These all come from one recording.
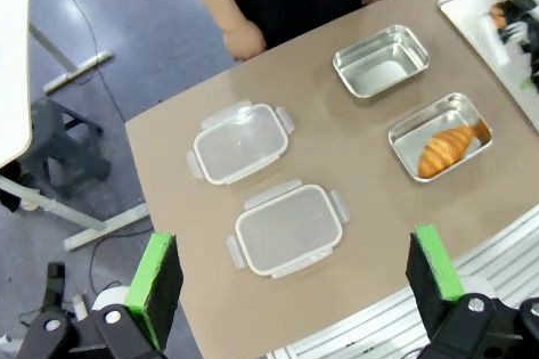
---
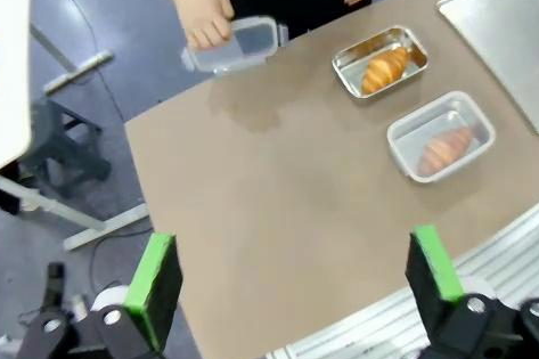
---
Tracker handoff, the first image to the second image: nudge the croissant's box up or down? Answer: Up
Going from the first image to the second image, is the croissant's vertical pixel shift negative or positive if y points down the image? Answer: Negative
